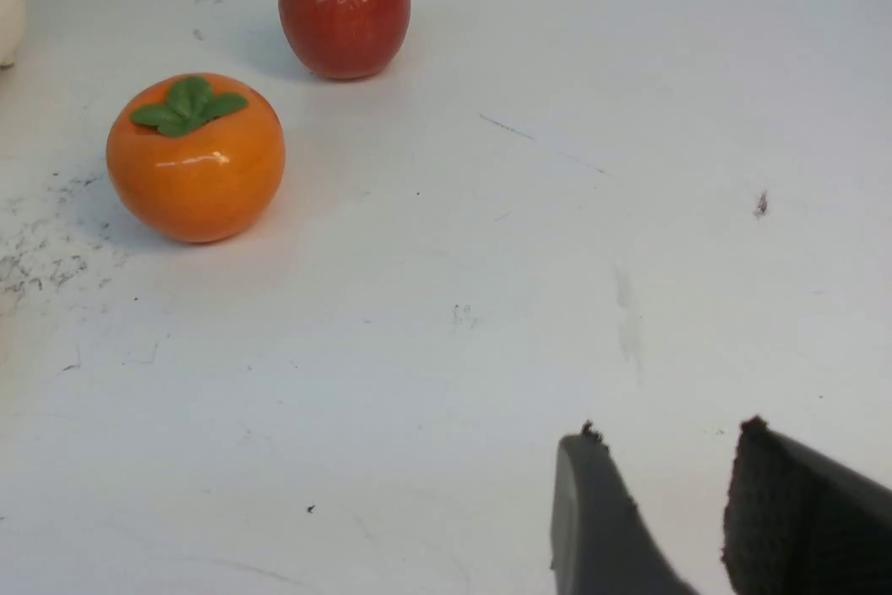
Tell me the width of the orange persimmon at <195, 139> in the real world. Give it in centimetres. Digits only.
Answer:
8.1
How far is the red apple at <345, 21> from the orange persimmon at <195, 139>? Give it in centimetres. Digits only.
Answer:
15.6
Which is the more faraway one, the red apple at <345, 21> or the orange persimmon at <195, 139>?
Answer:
red apple
